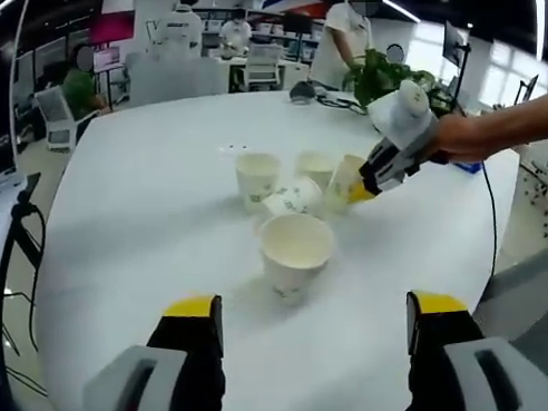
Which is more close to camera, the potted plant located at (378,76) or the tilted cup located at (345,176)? The tilted cup is in front.
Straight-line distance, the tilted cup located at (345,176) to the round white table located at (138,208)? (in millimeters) That's roughly 380 mm.
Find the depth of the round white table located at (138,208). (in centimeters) It's about 39.6 cm away.
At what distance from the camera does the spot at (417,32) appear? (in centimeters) Depth: 370.9 cm.
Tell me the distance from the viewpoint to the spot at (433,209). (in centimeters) Looks like 44.3 cm.
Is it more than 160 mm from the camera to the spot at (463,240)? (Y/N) Y
